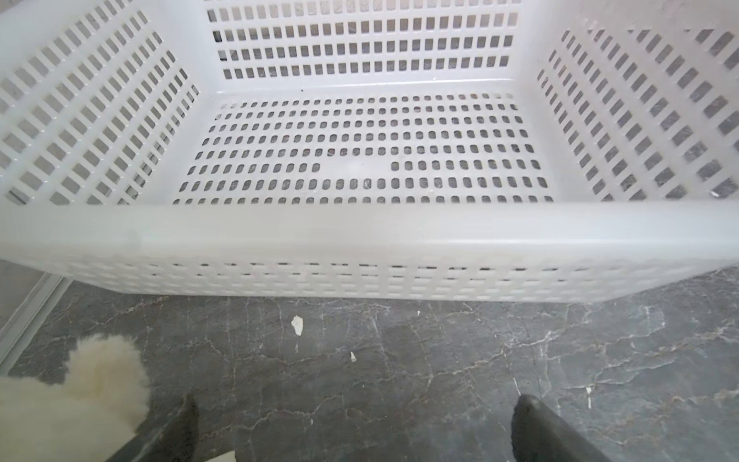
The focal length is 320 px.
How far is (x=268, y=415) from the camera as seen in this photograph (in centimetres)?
14.1

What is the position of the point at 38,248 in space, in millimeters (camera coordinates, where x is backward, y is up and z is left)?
(-97, -5, 105)

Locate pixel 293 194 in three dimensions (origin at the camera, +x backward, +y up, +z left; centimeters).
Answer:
(-21.3, 2.3, 5.1)

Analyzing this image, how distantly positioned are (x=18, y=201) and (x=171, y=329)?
0.089 metres

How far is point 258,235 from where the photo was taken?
90 millimetres

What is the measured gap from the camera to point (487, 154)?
0.746 feet

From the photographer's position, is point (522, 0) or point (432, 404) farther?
point (522, 0)

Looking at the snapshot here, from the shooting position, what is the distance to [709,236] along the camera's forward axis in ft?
0.276

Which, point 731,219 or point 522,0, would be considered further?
point 522,0

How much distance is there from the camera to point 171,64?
248 mm

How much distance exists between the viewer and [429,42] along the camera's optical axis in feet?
0.896

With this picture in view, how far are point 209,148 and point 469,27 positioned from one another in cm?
22.5

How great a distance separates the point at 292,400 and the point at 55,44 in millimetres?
216

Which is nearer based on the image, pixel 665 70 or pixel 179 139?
pixel 665 70

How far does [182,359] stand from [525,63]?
303mm

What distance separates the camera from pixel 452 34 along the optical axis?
263mm

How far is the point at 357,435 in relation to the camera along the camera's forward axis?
0.136 metres

